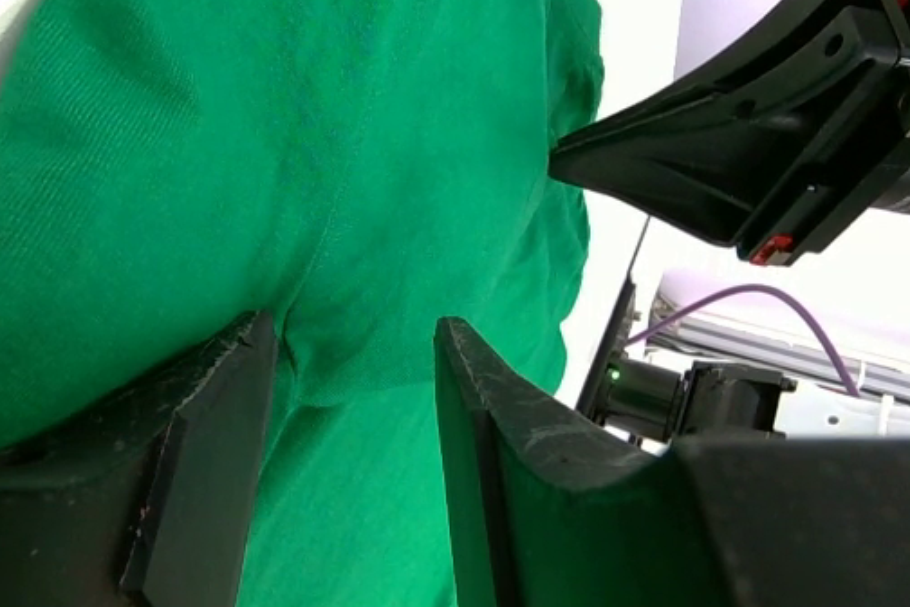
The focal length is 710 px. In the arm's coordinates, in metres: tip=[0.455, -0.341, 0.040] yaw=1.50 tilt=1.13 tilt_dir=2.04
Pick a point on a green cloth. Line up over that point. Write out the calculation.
Green cloth: pixel (298, 80)
Where the gripper would land: (291, 313)
Gap right in the picture ≈ 0.002 m
Gap up in the picture ≈ 0.051 m
Picture right, in the arm's axes = (cos(yaw), sin(yaw)) = (cos(1.50), sin(1.50)) = (0.071, 0.997)
Picture up, in the arm's axes = (-sin(yaw), cos(yaw)) = (-0.997, 0.071)
Move = gap right · picture right + gap up · picture up = 0.002 · (0.071, 0.997) + 0.051 · (-0.997, 0.071) = (-0.051, 0.006) m
Target = tip + move = (0.455, -0.341) + (-0.051, 0.006) = (0.404, -0.335) m
Length of the move = √((-0.051)² + 0.006²) = 0.051 m
Already lined up (within 0.02 m)? 0.051 ≥ 0.02, so no
